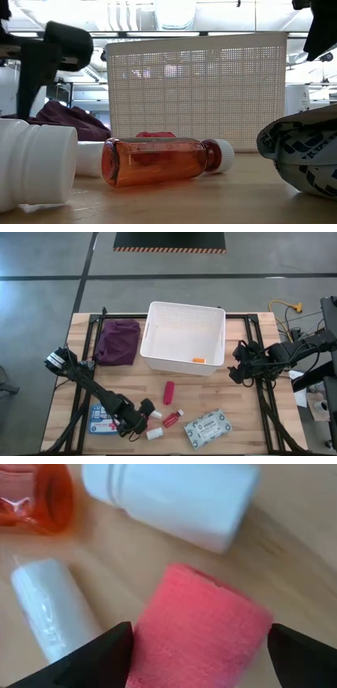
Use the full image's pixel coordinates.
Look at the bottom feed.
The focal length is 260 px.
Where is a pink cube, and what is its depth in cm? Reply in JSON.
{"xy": [199, 646], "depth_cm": 9.5}
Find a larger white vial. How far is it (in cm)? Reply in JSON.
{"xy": [168, 487], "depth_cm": 12.1}
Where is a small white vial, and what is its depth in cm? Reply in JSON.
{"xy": [51, 605], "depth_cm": 14.9}
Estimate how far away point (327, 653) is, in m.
0.08
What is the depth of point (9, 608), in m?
0.18
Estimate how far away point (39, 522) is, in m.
0.15
